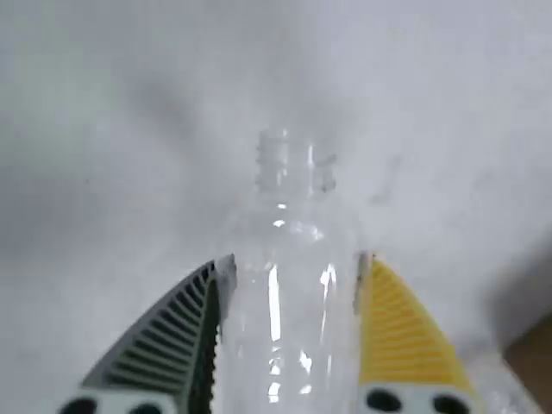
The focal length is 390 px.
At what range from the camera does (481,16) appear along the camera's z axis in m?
0.121

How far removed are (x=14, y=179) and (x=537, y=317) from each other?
0.774ft

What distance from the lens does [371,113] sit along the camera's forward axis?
0.138 m

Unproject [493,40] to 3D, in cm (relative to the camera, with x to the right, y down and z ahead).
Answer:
(7.2, -5.2, 12.4)

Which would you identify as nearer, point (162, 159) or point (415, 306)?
point (415, 306)

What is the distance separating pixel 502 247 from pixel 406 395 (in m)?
0.118

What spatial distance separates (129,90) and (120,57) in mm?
11

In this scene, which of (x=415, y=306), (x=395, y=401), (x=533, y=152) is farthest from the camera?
(x=533, y=152)

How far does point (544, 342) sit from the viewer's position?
176mm

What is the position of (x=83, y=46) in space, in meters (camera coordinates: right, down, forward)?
(-0.060, -0.051, 0.127)

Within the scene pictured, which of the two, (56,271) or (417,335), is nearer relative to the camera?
(417,335)

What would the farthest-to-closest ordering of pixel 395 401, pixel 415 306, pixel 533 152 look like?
pixel 533 152 → pixel 415 306 → pixel 395 401

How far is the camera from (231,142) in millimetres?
144

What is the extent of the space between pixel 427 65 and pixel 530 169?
58 millimetres

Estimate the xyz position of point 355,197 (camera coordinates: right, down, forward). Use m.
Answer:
(0.035, -0.003, 0.155)

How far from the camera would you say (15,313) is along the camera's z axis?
181 millimetres

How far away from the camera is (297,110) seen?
138 millimetres

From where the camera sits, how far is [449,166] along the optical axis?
0.147 metres

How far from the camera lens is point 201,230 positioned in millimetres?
162

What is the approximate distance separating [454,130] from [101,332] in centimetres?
17.7

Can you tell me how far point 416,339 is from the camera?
9.3cm

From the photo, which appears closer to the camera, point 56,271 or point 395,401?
point 395,401

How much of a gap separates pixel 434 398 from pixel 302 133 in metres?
0.095
